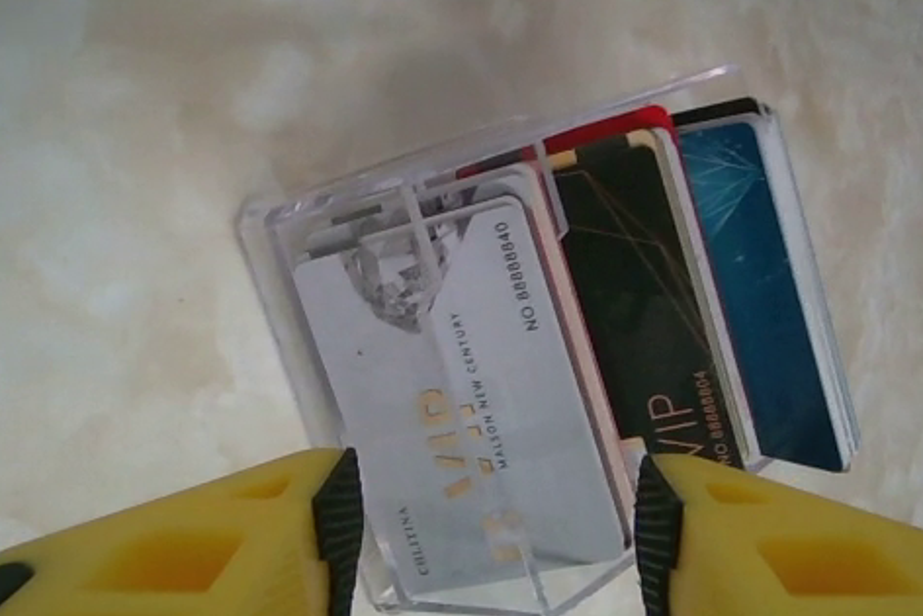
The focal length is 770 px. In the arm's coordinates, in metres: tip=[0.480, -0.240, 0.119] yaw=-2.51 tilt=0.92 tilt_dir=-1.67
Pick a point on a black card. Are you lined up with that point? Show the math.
Black card: at (620, 245)
Spot straight below the gripper: (198, 422)
Offset right in the picture ≈ 0.074 m
Offset up in the picture ≈ 0.040 m
Picture right, in the arm's axes = (cos(yaw), sin(yaw)) = (cos(-2.51), sin(-2.51)) = (-0.807, -0.590)
Picture up, in the arm's axes = (-sin(yaw), cos(yaw)) = (0.590, -0.807)
Move = offset right × picture right + offset up × picture up = 0.074 × (-0.807, -0.590) + 0.040 × (0.590, -0.807) = (-0.036, -0.076) m
New position = tip + move = (0.480, -0.240) + (-0.036, -0.076) = (0.444, -0.316) m
Length of the move = √((-0.036)² + (-0.076)²) = 0.084 m
Lined up (within 0.02 m)? 0.084 ≥ 0.02, so no
